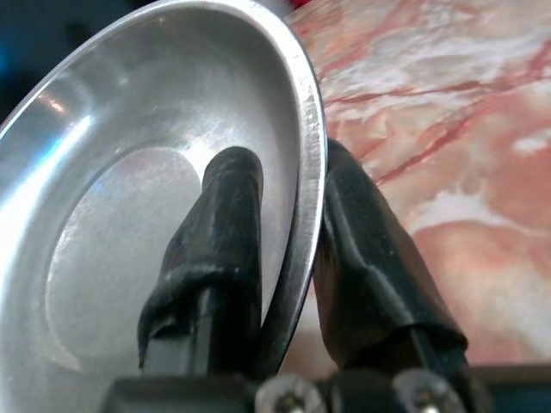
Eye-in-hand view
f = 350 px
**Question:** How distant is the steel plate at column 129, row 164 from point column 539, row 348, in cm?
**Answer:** About 17.2 centimetres, straight-line.

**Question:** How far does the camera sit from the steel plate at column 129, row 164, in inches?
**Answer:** It's 6.4 inches away.

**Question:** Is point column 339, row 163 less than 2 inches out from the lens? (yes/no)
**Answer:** No.

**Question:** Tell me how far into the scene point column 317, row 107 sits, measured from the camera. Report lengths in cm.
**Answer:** It's about 7.9 centimetres away.

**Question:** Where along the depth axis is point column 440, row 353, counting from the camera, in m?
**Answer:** Its depth is about 0.065 metres.

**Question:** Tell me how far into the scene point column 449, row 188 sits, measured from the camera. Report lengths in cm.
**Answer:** 18.7 centimetres, roughly.

